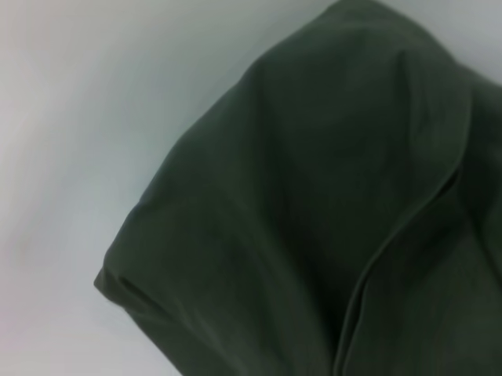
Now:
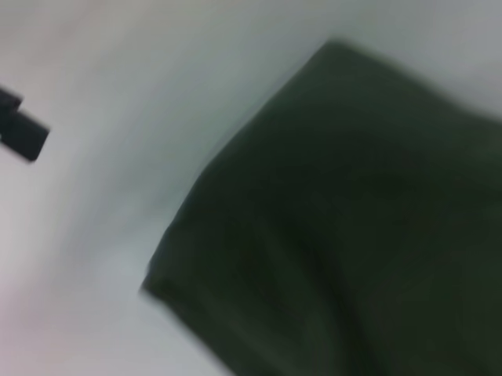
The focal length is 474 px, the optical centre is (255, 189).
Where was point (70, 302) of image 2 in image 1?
[19, 287]
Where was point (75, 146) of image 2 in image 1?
[30, 96]
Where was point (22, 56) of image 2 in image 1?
out of view
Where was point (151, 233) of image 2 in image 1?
[121, 209]
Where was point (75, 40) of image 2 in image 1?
out of view
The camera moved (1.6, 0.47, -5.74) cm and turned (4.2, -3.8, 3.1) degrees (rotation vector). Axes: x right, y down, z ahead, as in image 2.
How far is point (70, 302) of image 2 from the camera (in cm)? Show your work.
In image 1: (19, 287)
Lens distortion: small
With the camera's turn undone = (19, 287) rotated by (-4.2, 3.8, -3.1) degrees = (59, 332)
Disparity in y = 332 - 302 = 30 px
Pixels from centre = 332 - 189 = 143 px
Depth = (focal length * move down - pixels from centre * move ahead) / disparity = (474 * 0.47 - 143 * (-5.74)) / 30 = (222.78 - (-820.82)) / 30 = 1043.6 / 30 = 34.8 cm
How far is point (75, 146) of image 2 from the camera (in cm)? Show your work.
In image 1: (30, 96)
Lens distortion: small
With the camera's turn undone = (30, 96) rotated by (-4.2, 3.8, -3.1) degrees = (66, 145)
Disparity in x = 66 - 75 = -9 px, too small to triangulate
Estimated depth ≈ 39.4 cm
